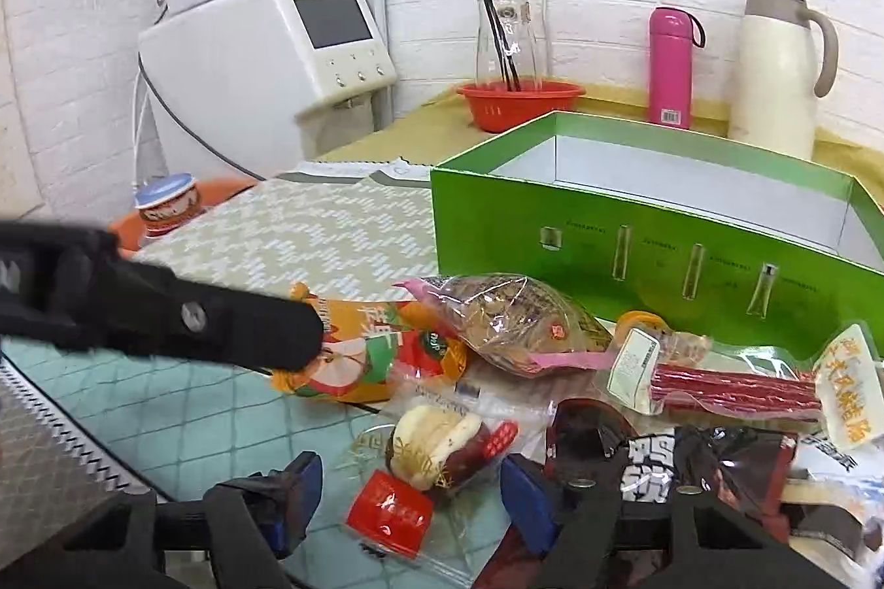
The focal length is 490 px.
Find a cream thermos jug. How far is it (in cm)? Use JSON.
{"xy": [779, 85], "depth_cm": 41.9}
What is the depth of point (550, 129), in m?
0.387
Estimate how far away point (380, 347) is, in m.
0.208
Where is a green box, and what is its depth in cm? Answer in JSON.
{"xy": [746, 244], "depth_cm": 17.6}
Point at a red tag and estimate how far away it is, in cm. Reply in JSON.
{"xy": [390, 513], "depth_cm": 14.5}
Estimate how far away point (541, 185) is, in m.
0.224
